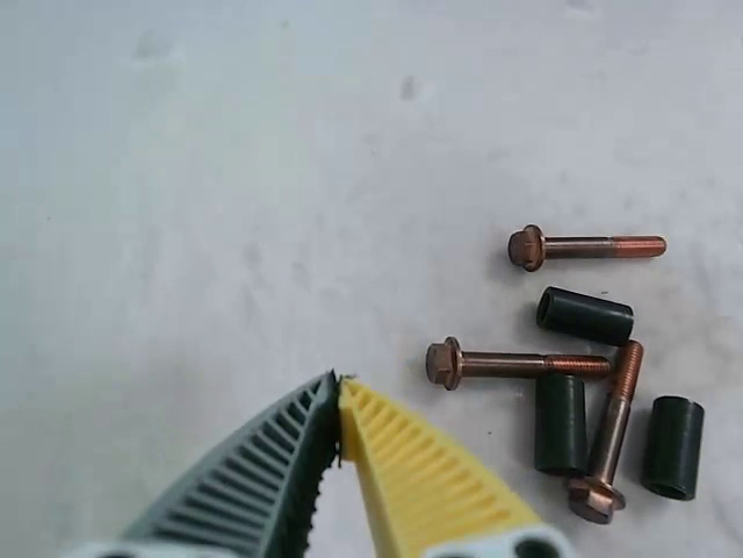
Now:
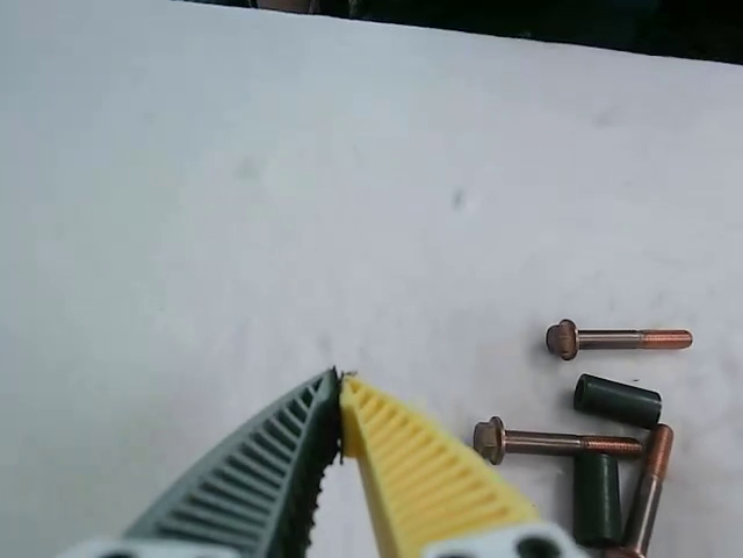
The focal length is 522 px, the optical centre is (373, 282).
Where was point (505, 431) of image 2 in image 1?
[462, 353]
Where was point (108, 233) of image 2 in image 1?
out of view
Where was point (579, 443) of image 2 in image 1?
[543, 363]
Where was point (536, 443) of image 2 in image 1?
[496, 365]
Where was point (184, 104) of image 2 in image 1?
out of view
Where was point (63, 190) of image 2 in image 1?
out of view
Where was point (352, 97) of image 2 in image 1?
out of view
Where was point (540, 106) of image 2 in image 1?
out of view
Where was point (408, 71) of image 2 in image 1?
out of view
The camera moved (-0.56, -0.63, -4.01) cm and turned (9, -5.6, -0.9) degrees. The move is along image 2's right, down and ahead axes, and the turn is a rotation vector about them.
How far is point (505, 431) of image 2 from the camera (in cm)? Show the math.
Match in image 1: (462, 353)
Lens distortion: small
With the camera's turn undone = (462, 353) rotated by (-9, 5.6, 0.9) degrees = (518, 444)
Disparity in x = 518 - 505 = 13 px
Pixels from centre = 518 - 373 = 145 px
Depth = (focal length · move right - pixels from centre · move ahead) / disparity = (522 · (-0.56) - 145 · (-4.01)) / 13 = (-292.32 - (-581.45)) / 13 = 289.13 / 13 = 22.2 cm
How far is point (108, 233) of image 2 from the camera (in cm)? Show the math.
Match in image 1: out of view, so can't triangulate
Depth ≈ 31.6 cm
